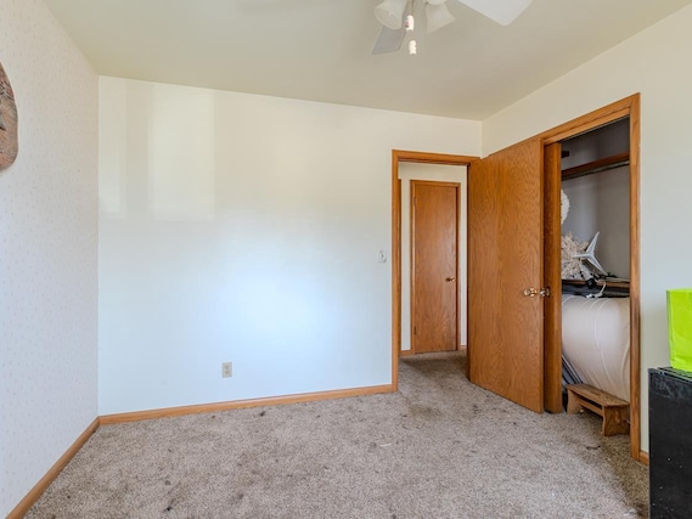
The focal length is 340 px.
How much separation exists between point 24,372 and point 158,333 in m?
0.95

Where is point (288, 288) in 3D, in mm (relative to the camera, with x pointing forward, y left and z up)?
(2801, 457, -236)

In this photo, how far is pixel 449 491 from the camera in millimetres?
1691

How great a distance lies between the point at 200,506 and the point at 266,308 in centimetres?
136

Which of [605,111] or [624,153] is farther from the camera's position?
[624,153]

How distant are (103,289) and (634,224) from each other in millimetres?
3403

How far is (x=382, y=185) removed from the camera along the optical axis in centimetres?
299

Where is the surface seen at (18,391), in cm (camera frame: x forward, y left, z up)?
(158, 146, -59)

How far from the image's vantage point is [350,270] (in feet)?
9.61

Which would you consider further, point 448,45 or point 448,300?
point 448,300

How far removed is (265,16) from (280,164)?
1089mm

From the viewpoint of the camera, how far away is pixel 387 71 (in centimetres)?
233

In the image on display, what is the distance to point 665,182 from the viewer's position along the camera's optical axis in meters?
1.78

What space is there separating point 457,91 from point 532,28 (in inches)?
31.0

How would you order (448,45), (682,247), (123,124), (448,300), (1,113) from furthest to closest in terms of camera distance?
(448,300)
(123,124)
(448,45)
(682,247)
(1,113)

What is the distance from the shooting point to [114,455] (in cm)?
207

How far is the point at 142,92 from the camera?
2527 millimetres

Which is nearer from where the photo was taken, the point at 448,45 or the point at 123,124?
the point at 448,45

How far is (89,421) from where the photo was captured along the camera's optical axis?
2.30 meters

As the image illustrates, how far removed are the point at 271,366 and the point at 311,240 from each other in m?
1.06

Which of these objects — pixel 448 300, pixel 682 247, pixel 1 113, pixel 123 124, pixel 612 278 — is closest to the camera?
pixel 1 113

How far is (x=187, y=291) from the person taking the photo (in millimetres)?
2616

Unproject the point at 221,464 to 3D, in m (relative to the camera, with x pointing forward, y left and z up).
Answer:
(1.96, 0.69, -1.16)
